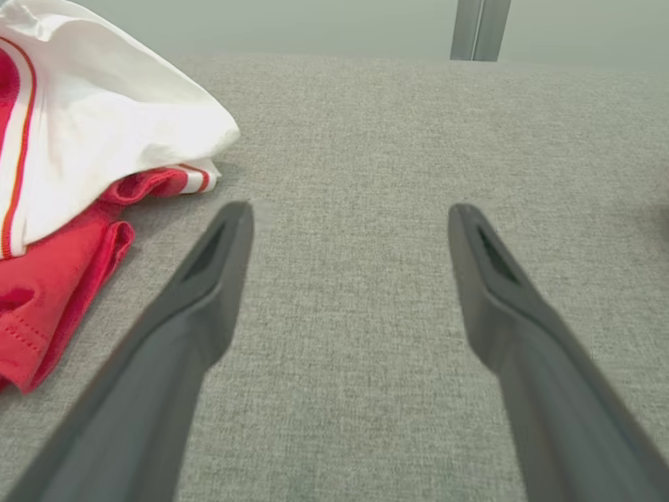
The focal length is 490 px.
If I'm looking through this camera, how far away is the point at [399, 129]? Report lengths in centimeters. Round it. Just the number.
30

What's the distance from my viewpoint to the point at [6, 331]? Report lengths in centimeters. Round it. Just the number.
17

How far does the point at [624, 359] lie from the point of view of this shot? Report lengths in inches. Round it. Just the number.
8

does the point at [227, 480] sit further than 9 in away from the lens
no

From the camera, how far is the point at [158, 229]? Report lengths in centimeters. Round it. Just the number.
24

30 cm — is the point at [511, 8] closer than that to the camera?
no

